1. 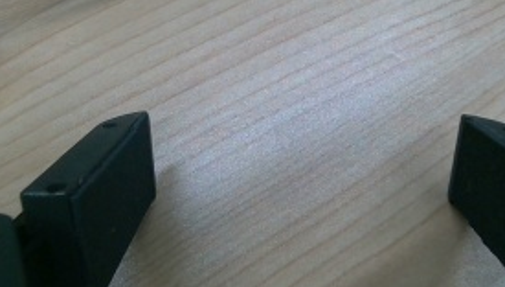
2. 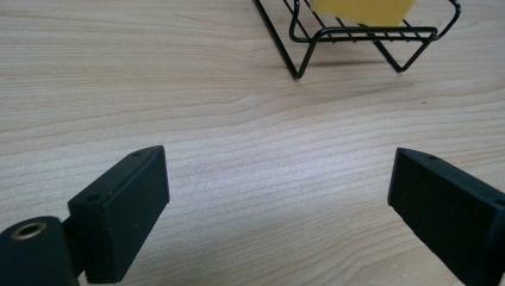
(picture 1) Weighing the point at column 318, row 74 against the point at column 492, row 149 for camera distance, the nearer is the point at column 492, row 149.
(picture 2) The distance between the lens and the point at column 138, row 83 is 6.6 inches.
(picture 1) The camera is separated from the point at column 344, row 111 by 4.5 inches.
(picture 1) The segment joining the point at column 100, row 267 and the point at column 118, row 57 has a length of 2.9 inches.
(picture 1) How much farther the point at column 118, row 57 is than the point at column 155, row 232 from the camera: 0.9 inches.
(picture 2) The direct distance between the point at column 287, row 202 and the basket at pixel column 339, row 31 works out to 4.4 inches.
